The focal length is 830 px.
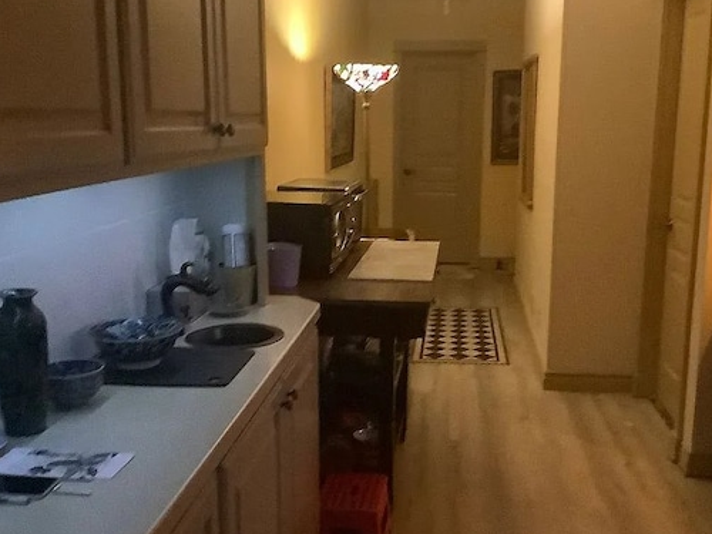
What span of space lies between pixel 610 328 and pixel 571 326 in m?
0.20

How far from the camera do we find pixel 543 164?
508 cm

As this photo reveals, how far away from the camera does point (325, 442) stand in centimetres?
322

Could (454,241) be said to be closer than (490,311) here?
No

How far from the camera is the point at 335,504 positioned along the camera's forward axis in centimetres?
281

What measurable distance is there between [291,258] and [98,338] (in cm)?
110

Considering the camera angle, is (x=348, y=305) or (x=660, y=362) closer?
(x=348, y=305)

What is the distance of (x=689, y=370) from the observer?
3.52 meters

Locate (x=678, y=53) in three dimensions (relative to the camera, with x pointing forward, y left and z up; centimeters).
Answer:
(406, -159, 105)

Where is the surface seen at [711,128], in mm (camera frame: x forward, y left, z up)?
(3287, -1418, 552)

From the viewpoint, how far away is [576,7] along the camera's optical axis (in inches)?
166

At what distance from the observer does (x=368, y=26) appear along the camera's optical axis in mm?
7757

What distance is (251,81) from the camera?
2373 mm

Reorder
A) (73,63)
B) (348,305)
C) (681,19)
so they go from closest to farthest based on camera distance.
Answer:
1. (73,63)
2. (348,305)
3. (681,19)

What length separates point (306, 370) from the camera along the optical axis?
2.44 meters

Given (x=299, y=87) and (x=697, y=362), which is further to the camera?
(x=299, y=87)

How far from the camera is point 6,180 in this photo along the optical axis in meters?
1.14

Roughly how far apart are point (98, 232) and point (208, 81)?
48 cm

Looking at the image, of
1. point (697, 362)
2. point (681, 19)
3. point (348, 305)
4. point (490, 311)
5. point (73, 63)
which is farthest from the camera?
point (490, 311)

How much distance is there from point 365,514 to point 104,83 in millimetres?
1816

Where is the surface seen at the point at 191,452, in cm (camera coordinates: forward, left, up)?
(152, 30, -34)

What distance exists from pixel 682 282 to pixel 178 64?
9.61 ft

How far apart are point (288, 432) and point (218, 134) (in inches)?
31.1
